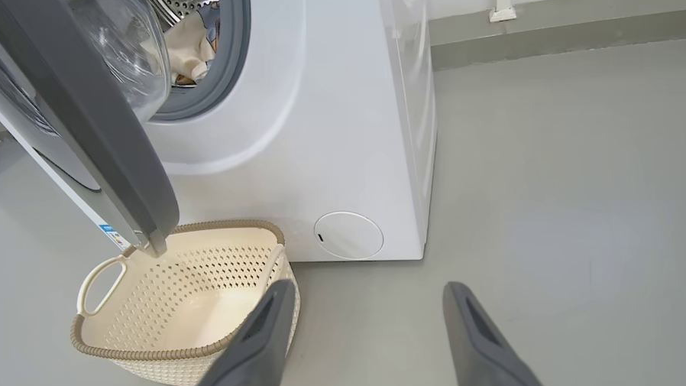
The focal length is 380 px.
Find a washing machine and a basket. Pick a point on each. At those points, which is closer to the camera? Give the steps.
Washing machine: pixel (287, 141), depth: about 44.2 cm
Basket: pixel (162, 325), depth: about 59.4 cm
Comparison: 44.2 < 59.4
Closer to the camera: washing machine
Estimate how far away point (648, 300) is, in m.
0.439
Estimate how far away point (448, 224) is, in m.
0.616
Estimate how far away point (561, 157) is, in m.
0.674
